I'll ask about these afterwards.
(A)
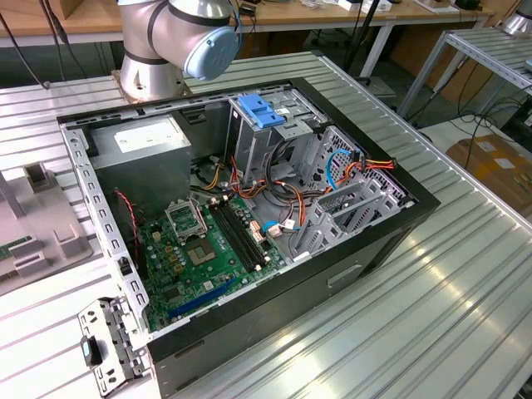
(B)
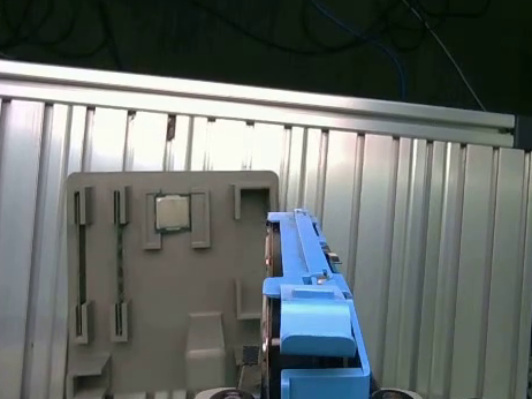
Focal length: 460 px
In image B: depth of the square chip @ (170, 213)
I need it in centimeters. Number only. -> 44.8
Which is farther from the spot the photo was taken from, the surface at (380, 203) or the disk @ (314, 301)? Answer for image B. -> surface at (380, 203)
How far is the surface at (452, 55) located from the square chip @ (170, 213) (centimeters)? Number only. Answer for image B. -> 122.8
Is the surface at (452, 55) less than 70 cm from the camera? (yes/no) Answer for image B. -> No.
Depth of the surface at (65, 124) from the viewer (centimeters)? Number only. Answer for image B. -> 45.3
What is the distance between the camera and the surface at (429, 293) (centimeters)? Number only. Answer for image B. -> 49.4
